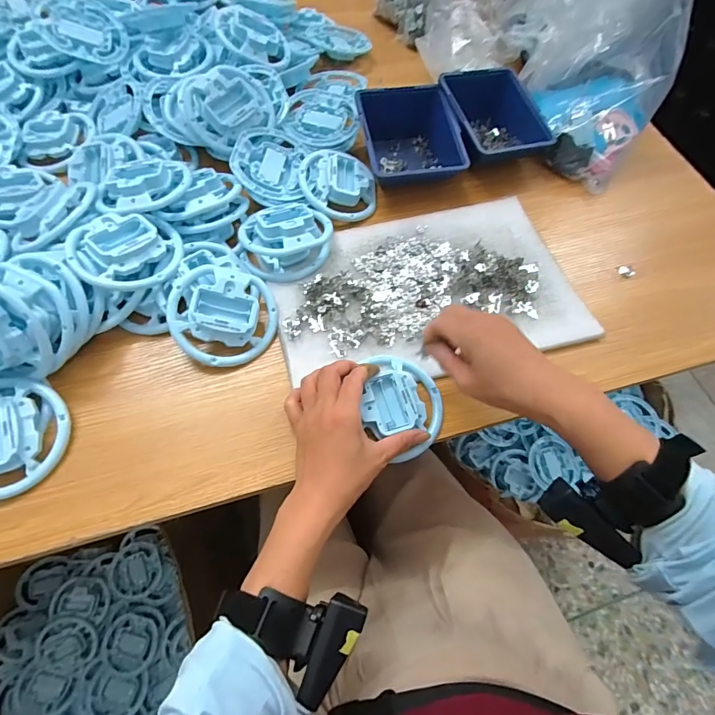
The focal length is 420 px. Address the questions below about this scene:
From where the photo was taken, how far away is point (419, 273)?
1.544 ft

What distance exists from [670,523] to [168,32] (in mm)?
747

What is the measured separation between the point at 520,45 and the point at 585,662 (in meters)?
0.796

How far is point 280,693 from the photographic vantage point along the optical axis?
0.871ft

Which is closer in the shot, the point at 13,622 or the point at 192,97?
the point at 192,97

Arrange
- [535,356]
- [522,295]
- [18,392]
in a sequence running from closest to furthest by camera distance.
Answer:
[535,356] → [18,392] → [522,295]

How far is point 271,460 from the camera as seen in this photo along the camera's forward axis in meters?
0.379

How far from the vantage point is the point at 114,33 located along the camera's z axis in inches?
21.95

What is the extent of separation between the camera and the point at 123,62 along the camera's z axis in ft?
1.819

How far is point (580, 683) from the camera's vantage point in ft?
1.213

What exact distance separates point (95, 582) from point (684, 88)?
1.595 meters

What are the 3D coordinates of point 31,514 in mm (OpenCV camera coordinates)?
(-273, 131, 347)

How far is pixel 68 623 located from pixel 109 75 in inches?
35.93

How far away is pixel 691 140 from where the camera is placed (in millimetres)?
935

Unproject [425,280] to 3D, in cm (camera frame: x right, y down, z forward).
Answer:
(7.6, -8.7, 46.7)

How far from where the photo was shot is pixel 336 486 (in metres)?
0.329

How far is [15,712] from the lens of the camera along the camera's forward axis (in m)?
0.723

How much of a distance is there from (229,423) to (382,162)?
39.2 centimetres

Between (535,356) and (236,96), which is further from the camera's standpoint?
(236,96)

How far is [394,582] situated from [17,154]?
68.5 cm

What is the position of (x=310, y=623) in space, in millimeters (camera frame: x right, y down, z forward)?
(-34, 194, 302)

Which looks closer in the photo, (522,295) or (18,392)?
(18,392)

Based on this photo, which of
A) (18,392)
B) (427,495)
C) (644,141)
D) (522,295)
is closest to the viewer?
(18,392)
